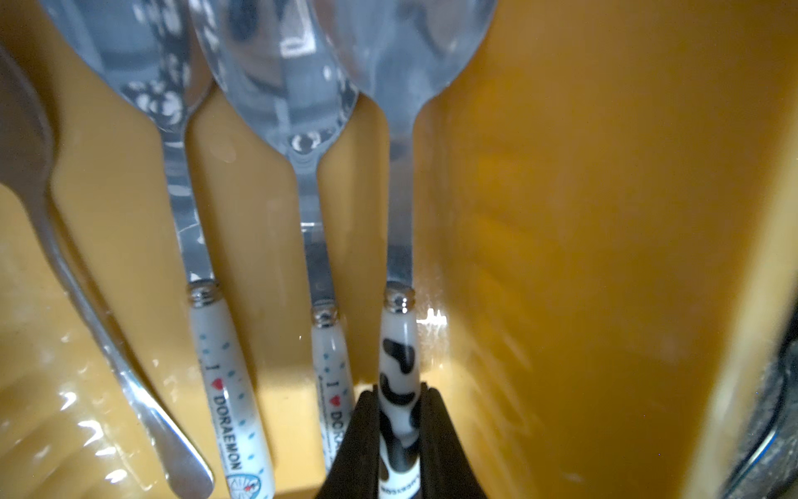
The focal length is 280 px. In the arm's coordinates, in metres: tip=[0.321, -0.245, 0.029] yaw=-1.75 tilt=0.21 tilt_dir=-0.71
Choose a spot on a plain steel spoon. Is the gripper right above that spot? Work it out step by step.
Plain steel spoon: at (77, 294)
Spot straight below the gripper: (392, 400)
Gap right in the image ≈ -0.093 m
Gap up in the image ≈ 0.039 m
Image right, in the arm's axes = (cos(yaw), sin(yaw)) = (cos(-1.75), sin(-1.75)) = (-0.178, -0.984)
Image up, in the arm's axes = (-sin(yaw), cos(yaw)) = (0.984, -0.178)
Move = gap right × image right + gap up × image up = -0.093 × (-0.178, -0.984) + 0.039 × (0.984, -0.178) = (0.055, 0.085) m
New position = tip + move = (0.321, -0.245) + (0.055, 0.085) = (0.376, -0.160) m
Length of the move = √(0.055² + 0.085²) = 0.101 m
Lined up (within 0.02 m)? 0.101 ≥ 0.02, so no
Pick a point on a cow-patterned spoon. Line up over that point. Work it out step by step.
Cow-patterned spoon: at (400, 242)
Spot straight below the gripper: (392, 400)
Gap right in the image ≈ 0.001 m
Gap up in the image ≈ 0.054 m
Image right, in the arm's axes = (cos(yaw), sin(yaw)) = (cos(-1.75), sin(-1.75)) = (-0.178, -0.984)
Image up, in the arm's axes = (-sin(yaw), cos(yaw)) = (0.984, -0.178)
Move = gap right × image right + gap up × image up = 0.001 × (-0.178, -0.984) + 0.054 × (0.984, -0.178) = (0.053, -0.011) m
New position = tip + move = (0.321, -0.245) + (0.053, -0.011) = (0.374, -0.256) m
Length of the move = √(0.053² + (-0.011)²) = 0.054 m
Lined up to begin with (within 0.02 m)? 0.054 ≥ 0.02, so no
